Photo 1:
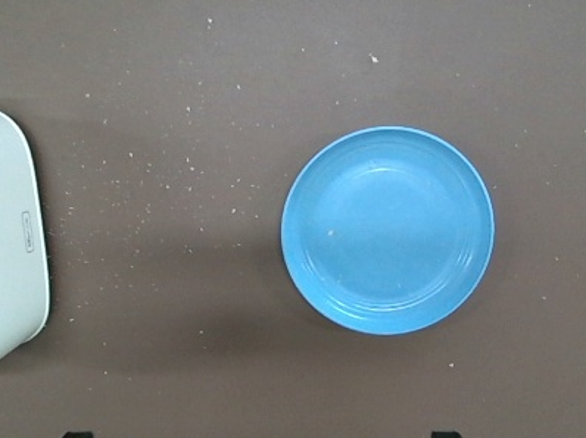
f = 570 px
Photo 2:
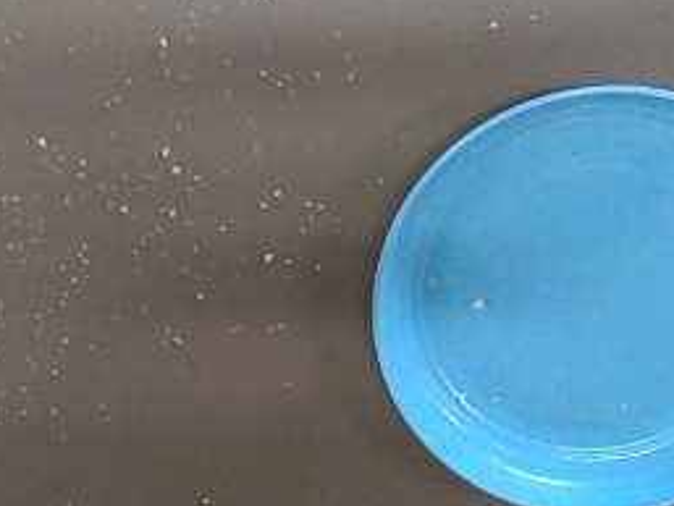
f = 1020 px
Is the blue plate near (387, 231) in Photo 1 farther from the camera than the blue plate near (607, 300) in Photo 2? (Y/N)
Y
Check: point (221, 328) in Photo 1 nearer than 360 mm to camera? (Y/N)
N
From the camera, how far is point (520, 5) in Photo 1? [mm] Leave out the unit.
519
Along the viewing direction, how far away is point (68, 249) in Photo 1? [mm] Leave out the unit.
562
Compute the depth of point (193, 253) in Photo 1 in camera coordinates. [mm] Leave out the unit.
561
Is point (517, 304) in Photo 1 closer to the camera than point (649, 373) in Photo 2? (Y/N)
N
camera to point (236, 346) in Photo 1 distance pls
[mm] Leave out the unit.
576
